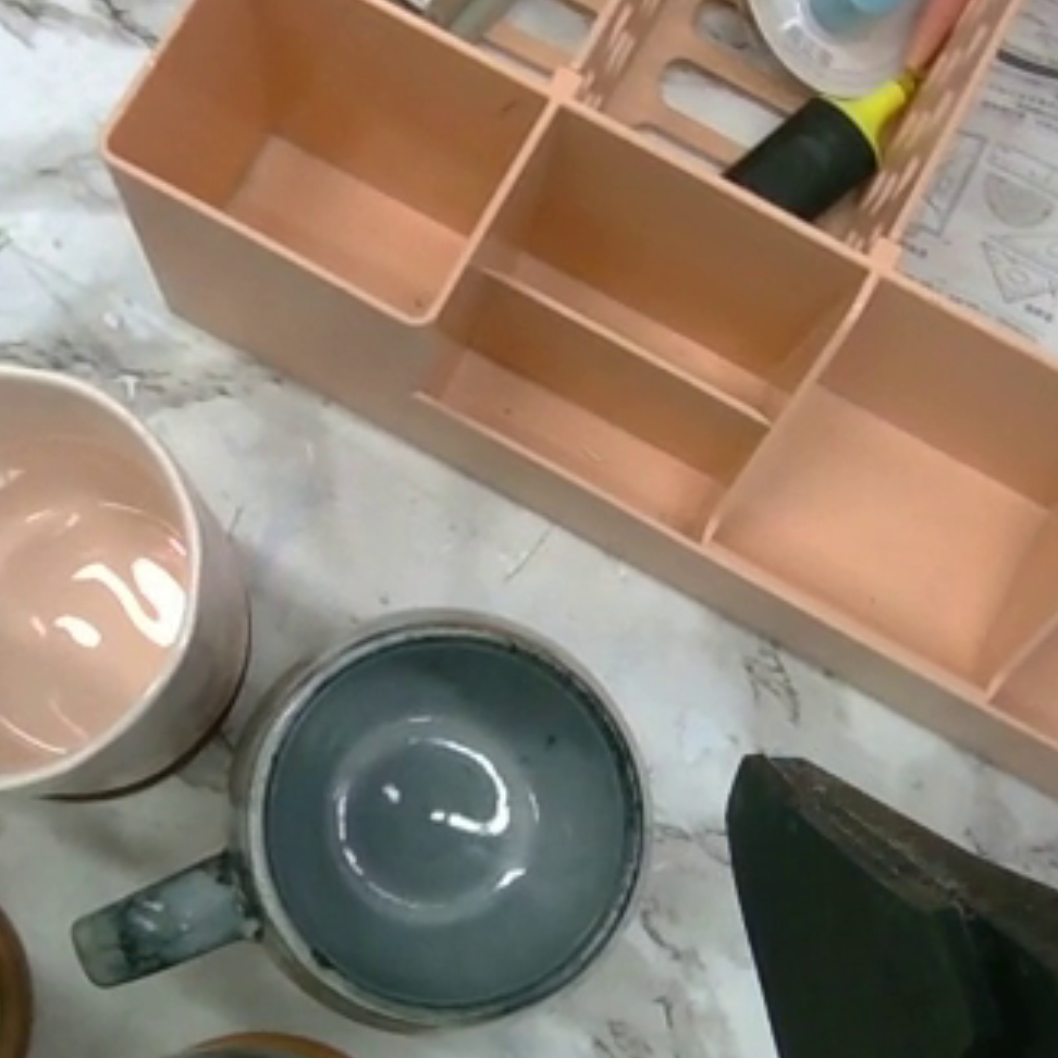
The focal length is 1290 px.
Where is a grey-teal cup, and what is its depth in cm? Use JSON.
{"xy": [439, 782], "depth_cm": 33.6}
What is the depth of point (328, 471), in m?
0.360
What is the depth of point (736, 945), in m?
0.346
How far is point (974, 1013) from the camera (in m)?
0.088
